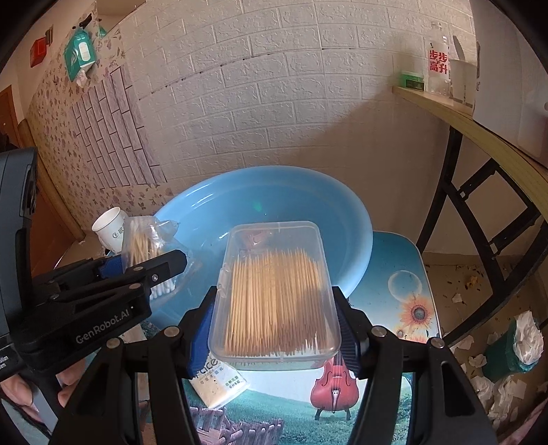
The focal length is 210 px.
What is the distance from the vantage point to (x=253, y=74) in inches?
19.88

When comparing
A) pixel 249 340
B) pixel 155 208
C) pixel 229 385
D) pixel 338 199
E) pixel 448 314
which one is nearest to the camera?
pixel 249 340

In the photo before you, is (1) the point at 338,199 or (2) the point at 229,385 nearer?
(2) the point at 229,385

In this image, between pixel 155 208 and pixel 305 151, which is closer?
pixel 305 151

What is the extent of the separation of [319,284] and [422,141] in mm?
643

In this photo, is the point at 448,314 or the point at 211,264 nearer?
the point at 211,264

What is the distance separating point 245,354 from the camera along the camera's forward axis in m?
0.08

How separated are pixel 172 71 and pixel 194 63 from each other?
0.297ft

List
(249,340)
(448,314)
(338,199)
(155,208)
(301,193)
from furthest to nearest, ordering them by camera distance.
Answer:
(155,208), (448,314), (301,193), (338,199), (249,340)

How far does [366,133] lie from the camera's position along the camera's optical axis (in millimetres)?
545

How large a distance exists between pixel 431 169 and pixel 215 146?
2.428 ft

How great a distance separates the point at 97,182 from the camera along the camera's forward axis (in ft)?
3.20

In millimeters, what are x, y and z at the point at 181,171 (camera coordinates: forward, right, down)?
(795, -376, -212)

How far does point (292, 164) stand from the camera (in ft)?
2.23

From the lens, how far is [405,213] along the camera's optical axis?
674mm

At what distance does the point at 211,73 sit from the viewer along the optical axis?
51.7 centimetres

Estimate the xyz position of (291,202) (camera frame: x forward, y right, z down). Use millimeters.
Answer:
(293, 24, -28)

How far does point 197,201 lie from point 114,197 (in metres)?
1.14

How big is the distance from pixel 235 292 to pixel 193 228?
20.1 centimetres

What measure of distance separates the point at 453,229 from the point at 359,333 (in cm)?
92.2

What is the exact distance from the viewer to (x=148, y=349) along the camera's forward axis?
56 millimetres

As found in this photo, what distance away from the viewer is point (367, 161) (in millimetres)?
601

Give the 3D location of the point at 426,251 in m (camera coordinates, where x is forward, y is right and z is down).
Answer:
(0.760, 0.681, 0.119)
